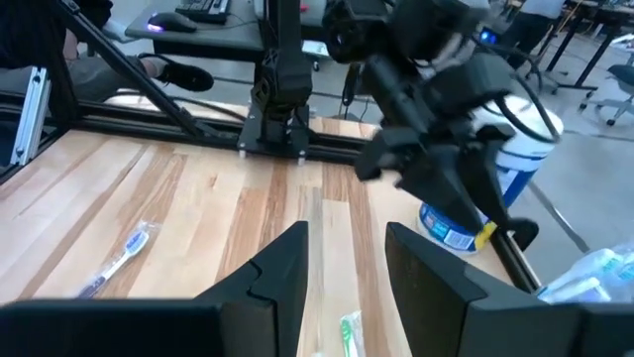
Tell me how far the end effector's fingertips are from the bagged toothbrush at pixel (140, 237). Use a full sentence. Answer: The Euclidean distance from the gripper fingertips to the bagged toothbrush at pixel (140, 237) is 364 millimetres.
